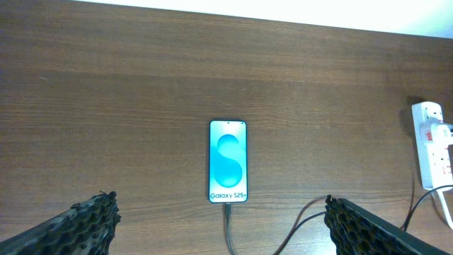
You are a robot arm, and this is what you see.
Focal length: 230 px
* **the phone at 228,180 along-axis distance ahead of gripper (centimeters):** 28
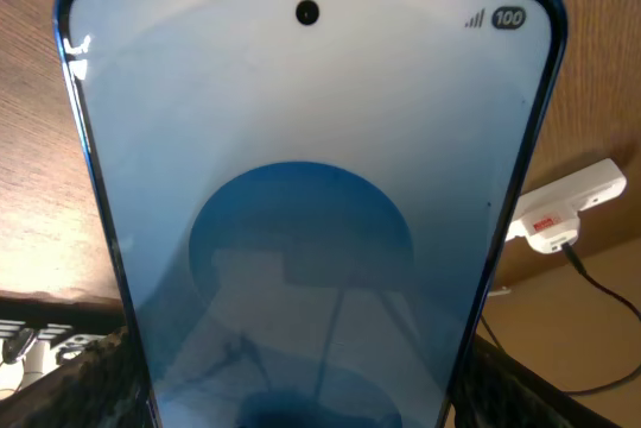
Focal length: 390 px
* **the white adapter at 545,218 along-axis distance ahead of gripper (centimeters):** 28
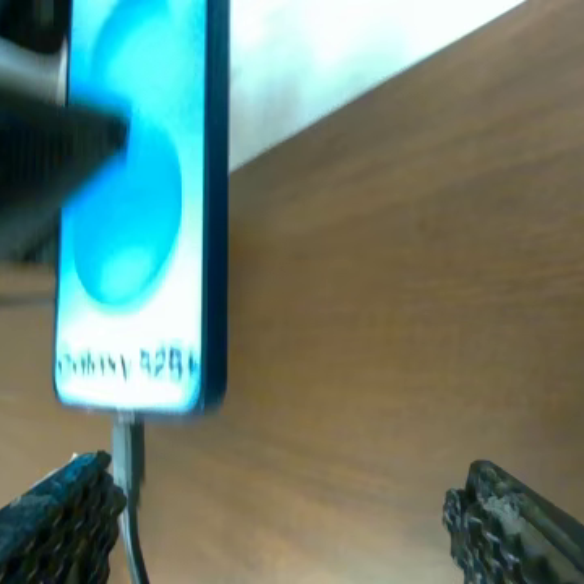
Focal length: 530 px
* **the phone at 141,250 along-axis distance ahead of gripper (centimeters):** 7
